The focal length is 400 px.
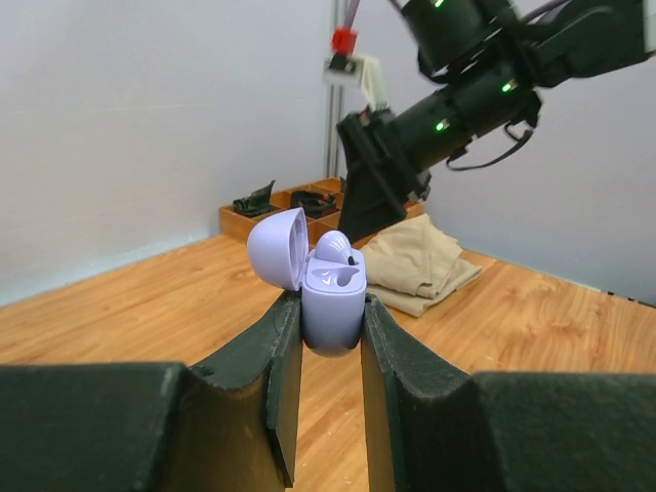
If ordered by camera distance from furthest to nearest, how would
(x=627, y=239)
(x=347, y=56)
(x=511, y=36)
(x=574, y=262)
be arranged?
(x=574, y=262), (x=627, y=239), (x=347, y=56), (x=511, y=36)

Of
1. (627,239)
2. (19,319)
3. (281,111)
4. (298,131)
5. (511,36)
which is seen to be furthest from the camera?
(298,131)

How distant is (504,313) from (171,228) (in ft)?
1.894

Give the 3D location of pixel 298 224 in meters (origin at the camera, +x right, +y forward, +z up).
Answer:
(-0.012, 0.135, 0.008)

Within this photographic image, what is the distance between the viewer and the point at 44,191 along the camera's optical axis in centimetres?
55.0

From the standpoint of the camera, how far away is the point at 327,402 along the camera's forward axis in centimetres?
40.8

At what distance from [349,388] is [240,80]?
0.595 metres

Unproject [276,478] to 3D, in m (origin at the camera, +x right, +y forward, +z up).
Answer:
(-0.012, 0.084, -0.049)

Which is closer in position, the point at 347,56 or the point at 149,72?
the point at 347,56

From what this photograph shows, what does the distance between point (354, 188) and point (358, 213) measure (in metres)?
0.025

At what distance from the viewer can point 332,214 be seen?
2.521ft

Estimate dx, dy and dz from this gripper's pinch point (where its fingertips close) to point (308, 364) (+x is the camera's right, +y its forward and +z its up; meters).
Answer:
(-0.029, 0.310, -0.113)

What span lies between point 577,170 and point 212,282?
0.651 m

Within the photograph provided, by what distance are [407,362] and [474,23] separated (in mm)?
307

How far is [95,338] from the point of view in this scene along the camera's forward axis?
47.6 centimetres

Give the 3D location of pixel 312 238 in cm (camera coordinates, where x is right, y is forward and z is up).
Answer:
(-4.1, 73.9, 2.1)

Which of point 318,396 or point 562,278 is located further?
point 562,278

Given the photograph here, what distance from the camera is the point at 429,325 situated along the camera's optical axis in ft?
1.776

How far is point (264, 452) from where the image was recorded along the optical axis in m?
0.072

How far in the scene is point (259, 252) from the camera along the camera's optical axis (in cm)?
12.2

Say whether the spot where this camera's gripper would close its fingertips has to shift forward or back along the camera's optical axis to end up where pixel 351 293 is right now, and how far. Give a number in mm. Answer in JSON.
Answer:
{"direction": "back", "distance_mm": 32}

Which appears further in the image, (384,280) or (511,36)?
(384,280)

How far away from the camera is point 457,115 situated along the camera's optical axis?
0.331 m

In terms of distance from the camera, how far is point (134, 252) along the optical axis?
0.682m

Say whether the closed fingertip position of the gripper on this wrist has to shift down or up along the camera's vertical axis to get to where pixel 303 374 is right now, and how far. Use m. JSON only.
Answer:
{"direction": "down", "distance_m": 0.120}

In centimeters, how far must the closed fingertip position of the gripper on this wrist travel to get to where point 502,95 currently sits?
25.6

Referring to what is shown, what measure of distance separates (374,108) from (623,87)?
1.732ft
